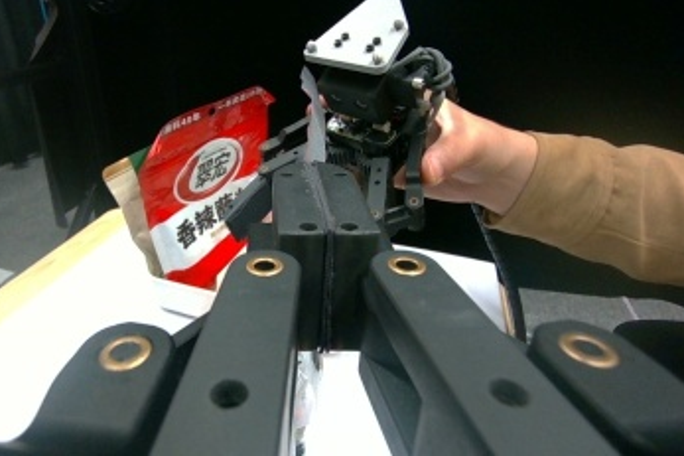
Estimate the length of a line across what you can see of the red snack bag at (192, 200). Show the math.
Real size ≈ 17.8 cm
Opposite edges: (175, 279), (214, 103)
Apparent size = √((214 - 175)² + (279 - 103)²) = 180 px
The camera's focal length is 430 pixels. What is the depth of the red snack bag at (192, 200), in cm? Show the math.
Depth = focal length × real size / apparent size = 430 × 17.8 / 180 = 42.5 cm
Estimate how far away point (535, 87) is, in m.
0.956
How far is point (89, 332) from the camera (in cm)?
43.8
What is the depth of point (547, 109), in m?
0.971
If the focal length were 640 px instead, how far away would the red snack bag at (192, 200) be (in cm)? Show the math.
Depth = focal length × real size / apparent size = 640 × 17.8 / 180 = 63.3 cm
